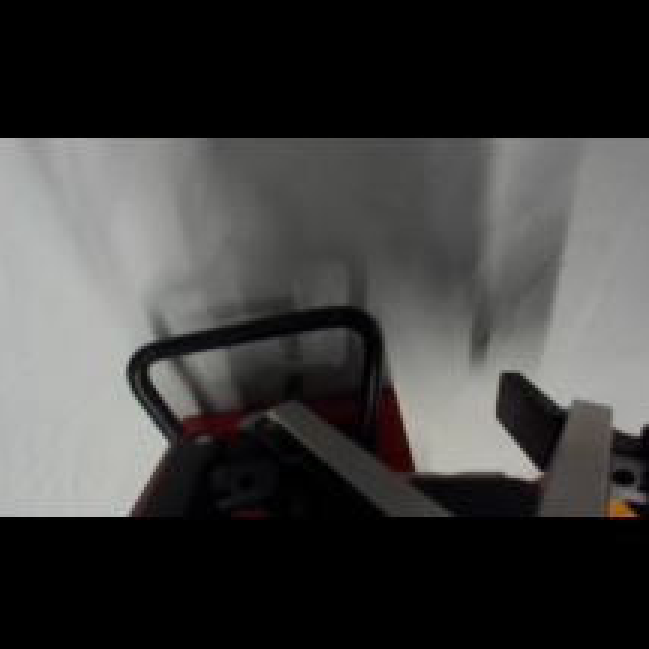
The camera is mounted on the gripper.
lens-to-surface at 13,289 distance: 16.7cm.
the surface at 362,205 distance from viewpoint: 14.7cm.
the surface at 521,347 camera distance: 17.8cm.
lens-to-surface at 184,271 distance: 16.2cm.
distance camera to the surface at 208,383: 19.1cm.
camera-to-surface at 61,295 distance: 16.8cm.
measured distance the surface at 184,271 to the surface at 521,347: 16.3cm.
